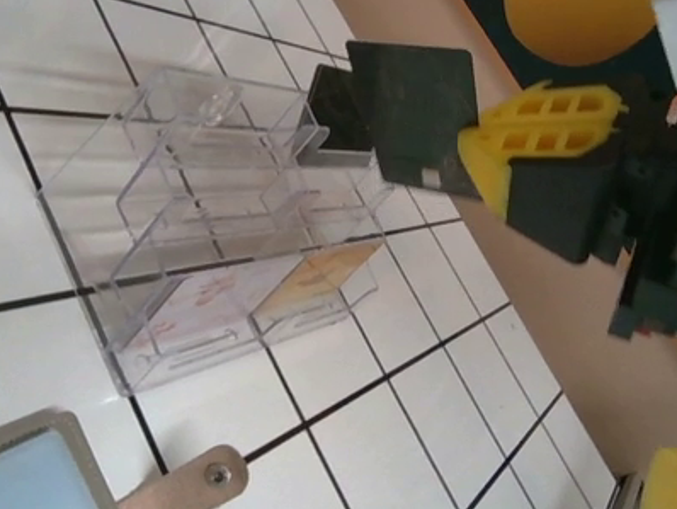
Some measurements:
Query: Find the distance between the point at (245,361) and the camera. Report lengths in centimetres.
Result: 35.6 centimetres
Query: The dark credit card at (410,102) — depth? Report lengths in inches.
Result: 11.6 inches
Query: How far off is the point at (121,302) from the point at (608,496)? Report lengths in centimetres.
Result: 52.2 centimetres
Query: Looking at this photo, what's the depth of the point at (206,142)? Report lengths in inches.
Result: 12.1 inches
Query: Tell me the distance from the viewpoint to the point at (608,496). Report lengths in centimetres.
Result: 64.0 centimetres
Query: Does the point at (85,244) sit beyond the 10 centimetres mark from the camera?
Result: yes
